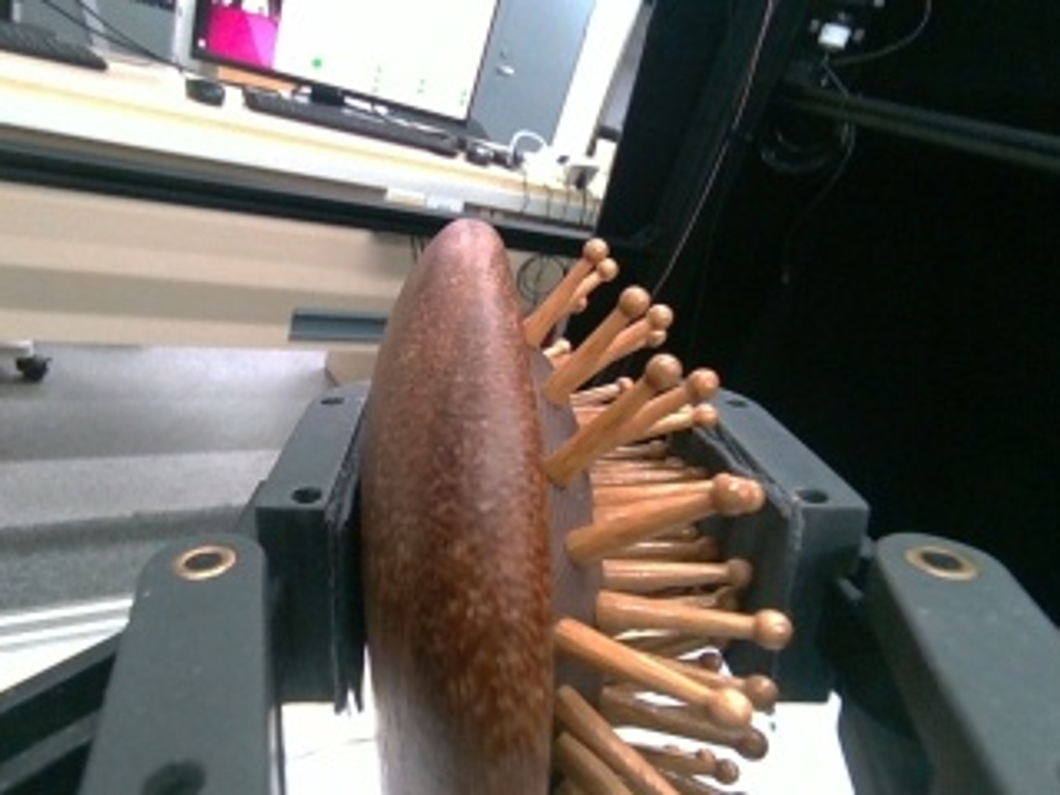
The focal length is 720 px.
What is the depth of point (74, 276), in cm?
116.9
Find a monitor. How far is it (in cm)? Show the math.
Location: (382, 51)
Edges: (203, 61), (481, 61)
Apparent size = 481 - 203 = 278 px
Physical size ≈ 59.0 cm
Depth = focal length * physical size / apparent size = 720 * 59.0 / 278 = 152.8 cm
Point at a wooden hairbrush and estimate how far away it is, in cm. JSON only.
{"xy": [525, 647], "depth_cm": 6.5}
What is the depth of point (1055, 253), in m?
0.957
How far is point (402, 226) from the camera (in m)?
1.036
